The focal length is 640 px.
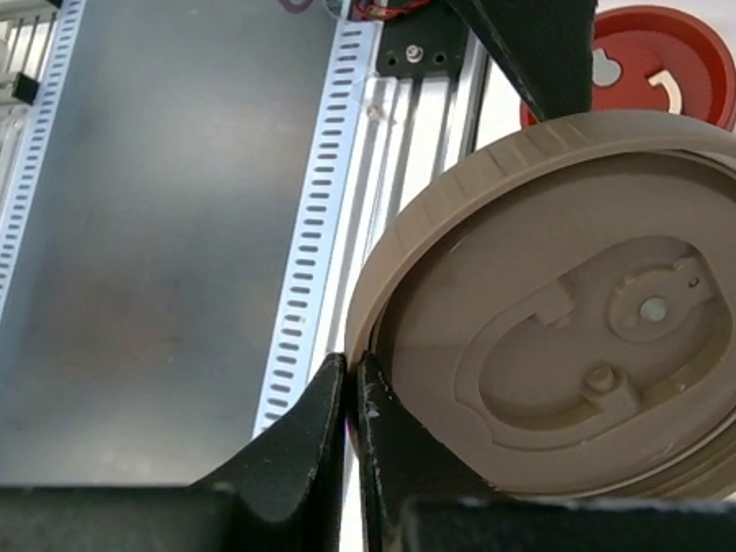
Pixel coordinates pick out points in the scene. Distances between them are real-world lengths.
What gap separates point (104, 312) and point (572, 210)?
1.798 ft

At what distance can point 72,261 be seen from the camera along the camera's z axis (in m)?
0.633

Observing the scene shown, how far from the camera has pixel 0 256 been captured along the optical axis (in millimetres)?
687

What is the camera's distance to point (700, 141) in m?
0.117

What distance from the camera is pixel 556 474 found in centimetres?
16.8

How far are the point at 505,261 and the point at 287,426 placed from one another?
61 millimetres

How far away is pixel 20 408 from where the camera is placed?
618mm

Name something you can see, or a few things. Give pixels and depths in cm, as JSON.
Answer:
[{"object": "lid", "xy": [613, 351], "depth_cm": 15.6}]

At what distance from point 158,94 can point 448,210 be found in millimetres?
578

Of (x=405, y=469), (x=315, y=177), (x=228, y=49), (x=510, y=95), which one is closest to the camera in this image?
(x=405, y=469)

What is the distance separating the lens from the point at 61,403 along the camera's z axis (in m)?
0.594

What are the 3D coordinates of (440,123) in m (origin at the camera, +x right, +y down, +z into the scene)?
(0.054, -0.114, 0.482)

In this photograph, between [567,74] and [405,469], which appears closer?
[405,469]

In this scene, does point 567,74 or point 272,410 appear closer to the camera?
point 567,74

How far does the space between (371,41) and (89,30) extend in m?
0.368

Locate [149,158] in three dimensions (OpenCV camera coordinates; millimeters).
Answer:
(-209, -113, 615)

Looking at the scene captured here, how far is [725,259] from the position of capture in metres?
0.142

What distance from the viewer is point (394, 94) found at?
504 millimetres
